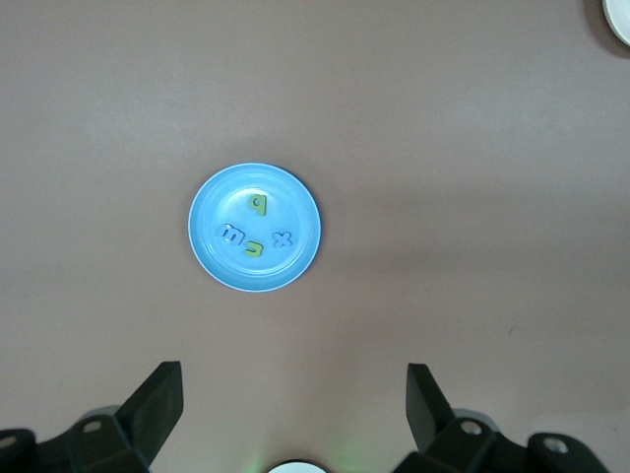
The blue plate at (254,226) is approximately 19.9 cm in width.
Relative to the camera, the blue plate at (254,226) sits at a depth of 59.5 cm.
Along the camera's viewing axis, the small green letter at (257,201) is 58.8 cm out.
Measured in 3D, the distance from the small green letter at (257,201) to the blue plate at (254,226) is 3.9 cm.
